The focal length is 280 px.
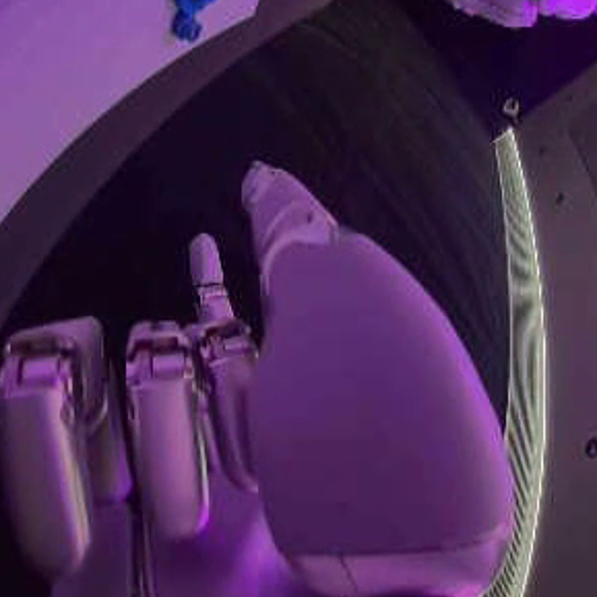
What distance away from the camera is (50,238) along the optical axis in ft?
0.66

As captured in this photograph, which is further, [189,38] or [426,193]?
[426,193]

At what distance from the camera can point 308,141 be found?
927 millimetres

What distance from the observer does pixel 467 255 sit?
1.31 meters

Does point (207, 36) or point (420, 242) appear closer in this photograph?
point (207, 36)

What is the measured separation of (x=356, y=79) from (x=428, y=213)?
0.62 m

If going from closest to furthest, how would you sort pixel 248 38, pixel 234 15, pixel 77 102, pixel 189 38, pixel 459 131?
pixel 77 102, pixel 189 38, pixel 234 15, pixel 248 38, pixel 459 131

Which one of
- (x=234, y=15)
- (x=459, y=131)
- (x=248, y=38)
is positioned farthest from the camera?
(x=459, y=131)

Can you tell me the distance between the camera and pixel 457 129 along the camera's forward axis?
65.38 inches

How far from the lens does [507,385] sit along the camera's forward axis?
1.29 m

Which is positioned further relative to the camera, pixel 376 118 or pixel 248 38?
pixel 376 118

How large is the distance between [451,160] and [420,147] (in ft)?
1.07

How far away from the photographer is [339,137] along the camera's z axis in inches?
39.81

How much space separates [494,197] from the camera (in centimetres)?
172.8

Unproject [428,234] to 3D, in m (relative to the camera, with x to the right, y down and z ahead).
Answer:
(0.581, -0.227, 1.158)

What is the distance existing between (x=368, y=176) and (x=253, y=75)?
0.54 meters

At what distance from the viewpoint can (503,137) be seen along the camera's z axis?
2034 millimetres

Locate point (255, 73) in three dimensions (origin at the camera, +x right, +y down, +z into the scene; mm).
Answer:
(-151, -654, 878)

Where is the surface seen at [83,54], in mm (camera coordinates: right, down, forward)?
(-136, -126, 119)

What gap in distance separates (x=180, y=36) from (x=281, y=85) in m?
0.87

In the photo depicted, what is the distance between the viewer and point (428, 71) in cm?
169.8

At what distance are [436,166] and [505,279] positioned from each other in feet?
2.49

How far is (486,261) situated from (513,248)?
0.44 m
